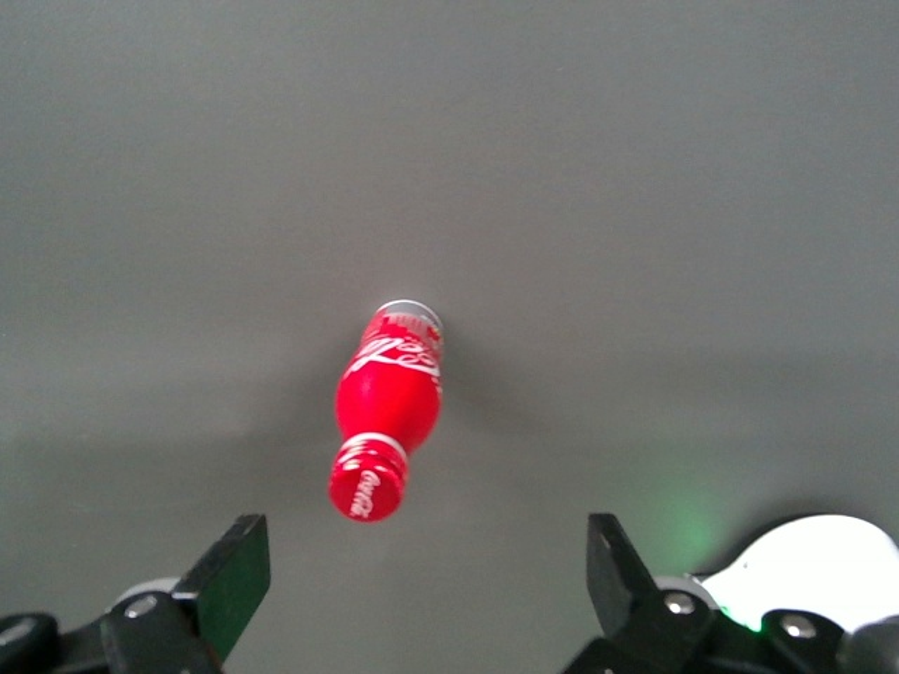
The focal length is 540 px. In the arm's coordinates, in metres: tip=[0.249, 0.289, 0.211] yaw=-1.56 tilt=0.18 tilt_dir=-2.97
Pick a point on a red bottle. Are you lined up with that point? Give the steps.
Red bottle: pixel (388, 392)
Going straight down, the gripper lands at: (430, 366)
Offset right in the picture ~ -0.019 m
Offset up in the picture ~ -0.002 m
Picture right, in the arm's axes = (cos(yaw), sin(yaw)) = (cos(-1.56), sin(-1.56)) = (0.011, -1.000)
Picture up, in the arm's axes = (-sin(yaw), cos(yaw)) = (1.000, 0.011)
Move = offset right * picture right + offset up * picture up = -0.019 * (0.011, -1.000) + (-0.002) * (1.000, 0.011) = (-0.002, 0.019) m
Goal = tip + move = (0.249, 0.289) + (-0.002, 0.019) = (0.247, 0.308) m
Length of the move = sqrt((-0.002)**2 + 0.019**2) = 0.019 m
Lined up (within 0.02 m)? 0.019 < 0.02, so yes
